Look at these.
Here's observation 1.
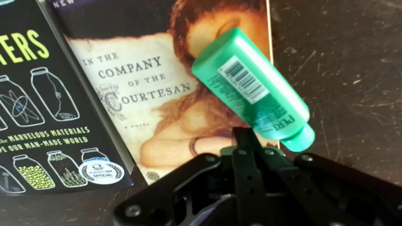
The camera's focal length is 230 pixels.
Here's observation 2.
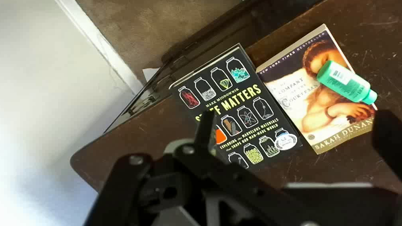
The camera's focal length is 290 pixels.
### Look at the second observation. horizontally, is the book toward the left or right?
right

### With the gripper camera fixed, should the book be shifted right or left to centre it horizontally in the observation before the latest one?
right

